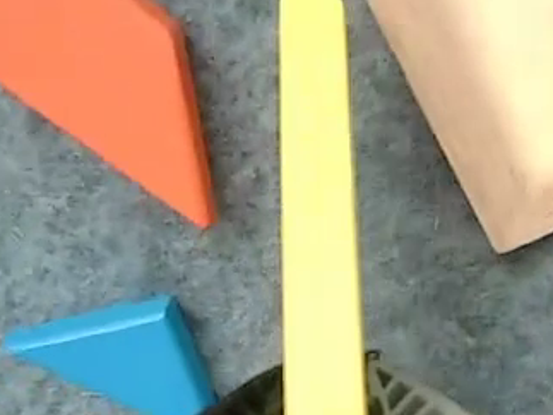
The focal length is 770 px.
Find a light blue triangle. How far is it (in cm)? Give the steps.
Pixel: (120, 354)
Edge pixels: (99, 394), (140, 300)
Size in the image = √((140 − 99)² + (394 − 300)²) = 103 px
Real size ≈ 2.1 cm
Depth = focal length × real size ÷ size in the image = 770 × 2.1 ÷ 103 = 15.7 cm
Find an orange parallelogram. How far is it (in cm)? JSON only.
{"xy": [62, 31], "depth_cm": 12.0}
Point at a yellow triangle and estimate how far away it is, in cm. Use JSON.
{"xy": [314, 203], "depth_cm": 10.3}
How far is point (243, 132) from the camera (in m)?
0.139
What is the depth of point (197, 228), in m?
0.147
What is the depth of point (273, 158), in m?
0.141
